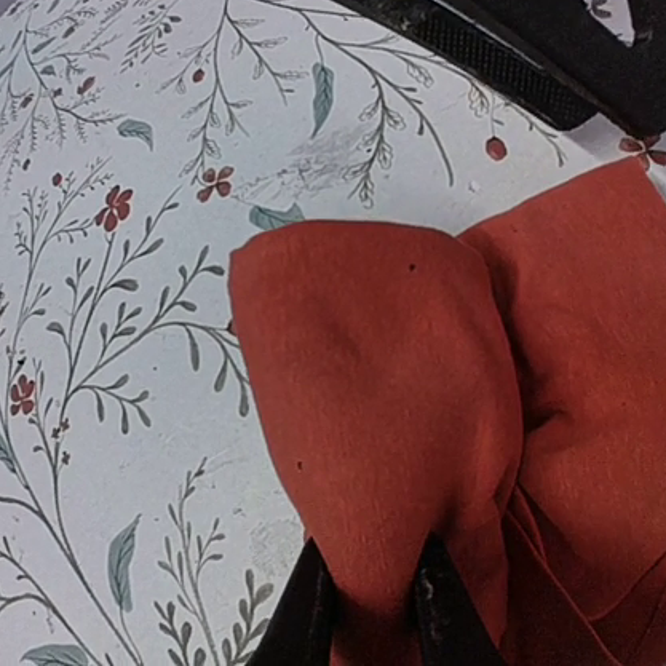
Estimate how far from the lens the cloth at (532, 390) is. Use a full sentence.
The distance between the lens and the cloth at (532, 390) is 10.8 cm.

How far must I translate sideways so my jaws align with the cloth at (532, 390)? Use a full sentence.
The side-to-side move that centers the gripper on the cloth at (532, 390) is 3.3 cm to the right.

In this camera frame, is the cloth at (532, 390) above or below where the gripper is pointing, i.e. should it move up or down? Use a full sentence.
The gripper, to aim squarely at the cloth at (532, 390), must move in the image up.

